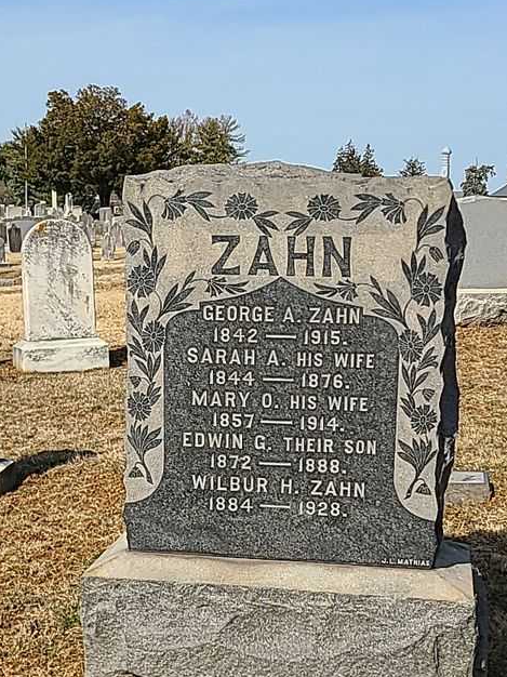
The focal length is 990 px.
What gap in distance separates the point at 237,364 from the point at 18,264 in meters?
23.5

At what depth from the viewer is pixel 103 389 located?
1061 cm

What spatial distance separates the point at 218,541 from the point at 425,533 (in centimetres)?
83

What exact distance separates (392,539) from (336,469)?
0.35 meters

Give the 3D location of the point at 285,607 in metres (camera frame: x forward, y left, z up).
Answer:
(3.76, -0.13, -1.03)

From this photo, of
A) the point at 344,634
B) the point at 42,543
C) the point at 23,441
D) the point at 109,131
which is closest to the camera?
the point at 344,634

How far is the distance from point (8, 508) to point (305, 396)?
3436 millimetres

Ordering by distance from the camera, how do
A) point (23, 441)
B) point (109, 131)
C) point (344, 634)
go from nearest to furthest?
point (344, 634), point (23, 441), point (109, 131)

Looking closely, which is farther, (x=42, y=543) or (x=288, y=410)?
(x=42, y=543)

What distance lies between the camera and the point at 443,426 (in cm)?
392

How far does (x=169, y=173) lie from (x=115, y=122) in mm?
57385

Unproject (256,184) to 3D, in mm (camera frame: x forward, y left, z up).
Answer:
(3876, -11, 588)

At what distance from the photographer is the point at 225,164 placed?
4.08 meters

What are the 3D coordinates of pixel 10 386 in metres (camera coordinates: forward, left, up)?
(10.84, 2.67, -0.53)

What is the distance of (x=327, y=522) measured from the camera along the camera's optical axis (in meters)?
3.91

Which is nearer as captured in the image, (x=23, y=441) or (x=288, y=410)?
(x=288, y=410)

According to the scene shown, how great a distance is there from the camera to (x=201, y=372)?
3.98m

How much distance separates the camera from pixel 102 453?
8.01 m

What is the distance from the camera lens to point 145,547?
13.3ft

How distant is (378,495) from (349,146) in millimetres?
47786

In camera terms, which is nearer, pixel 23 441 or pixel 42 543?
pixel 42 543

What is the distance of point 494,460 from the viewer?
7.59 meters

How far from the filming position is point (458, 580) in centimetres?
381
